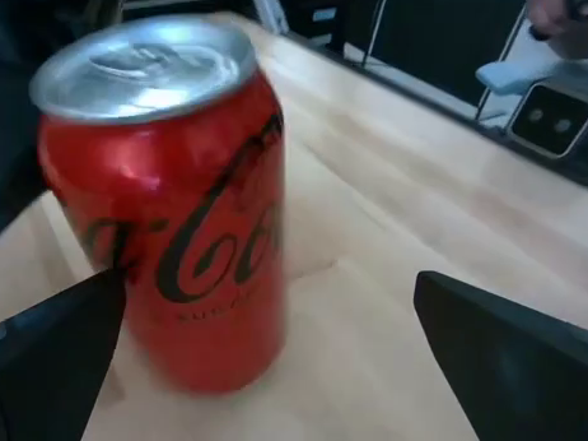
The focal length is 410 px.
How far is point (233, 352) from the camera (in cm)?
13.7
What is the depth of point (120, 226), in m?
0.096
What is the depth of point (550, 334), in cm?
6.9
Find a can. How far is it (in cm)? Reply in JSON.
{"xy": [161, 143], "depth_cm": 8.7}
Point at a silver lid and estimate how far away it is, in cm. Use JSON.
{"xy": [141, 72], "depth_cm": 9.8}
